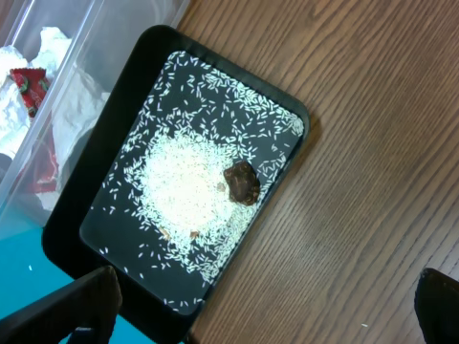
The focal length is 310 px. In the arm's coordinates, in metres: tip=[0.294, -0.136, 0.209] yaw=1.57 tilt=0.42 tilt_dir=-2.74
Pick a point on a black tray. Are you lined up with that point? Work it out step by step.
Black tray: pixel (76, 253)
Going straight down, the gripper lands at: (305, 196)
Gap right in the image ≈ -0.255 m
Gap up in the image ≈ -0.069 m
Image right, in the arm's axes = (cos(yaw), sin(yaw)) = (cos(1.57), sin(1.57)) = (0.001, 1.000)
Image up, in the arm's axes = (-sin(yaw), cos(yaw)) = (-1.000, 0.001)
Move = gap right × image right + gap up × image up = -0.255 × (0.001, 1.000) + (-0.069) × (-1.000, 0.001) = (0.069, -0.255) m
Target = tip + move = (0.294, -0.136) + (0.069, -0.255) = (0.363, -0.391) m
Distance to move = √(0.069² + (-0.255)²) = 0.264 m
Lined up (within 0.02 m)? 0.264 ≥ 0.02, so no
